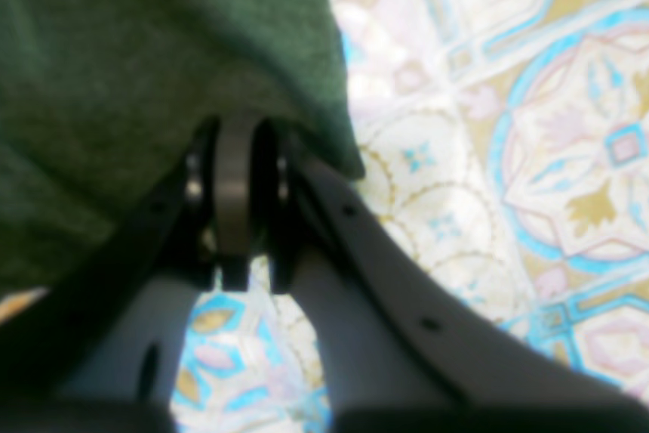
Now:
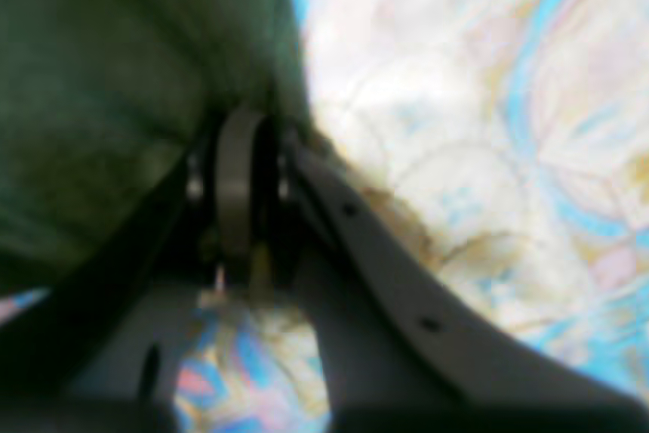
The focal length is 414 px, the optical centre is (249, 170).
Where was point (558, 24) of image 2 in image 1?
[527, 100]
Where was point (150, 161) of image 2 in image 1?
hidden
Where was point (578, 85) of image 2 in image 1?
[537, 146]
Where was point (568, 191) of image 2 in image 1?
[524, 224]
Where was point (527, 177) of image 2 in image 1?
[495, 212]
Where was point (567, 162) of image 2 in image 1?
[525, 203]
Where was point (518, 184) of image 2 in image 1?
[488, 216]
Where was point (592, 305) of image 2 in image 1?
[534, 310]
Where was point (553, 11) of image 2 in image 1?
[524, 90]
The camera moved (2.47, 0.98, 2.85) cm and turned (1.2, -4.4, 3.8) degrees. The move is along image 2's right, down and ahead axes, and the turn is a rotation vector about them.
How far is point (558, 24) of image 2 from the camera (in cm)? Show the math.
Match in image 1: (527, 100)
Lens distortion: small
With the camera's turn undone = (527, 100) rotated by (-1.2, 4.4, -3.8) degrees = (569, 85)
Shift in y = 85 − 24 = 61 px
Pixels from centre = 85 − 170 = -85 px
Depth = (focal length × move down − pixels from centre × move ahead) / shift = (414 × 0.98 − (-85) × 2.85) / 61 = (405.72 − (-242.25)) / 61 = 647.97 / 61 = 10.6 cm
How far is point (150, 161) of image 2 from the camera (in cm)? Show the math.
Match in image 1: hidden, so can't triangulate
Depth by eye ≈ 12.1 cm
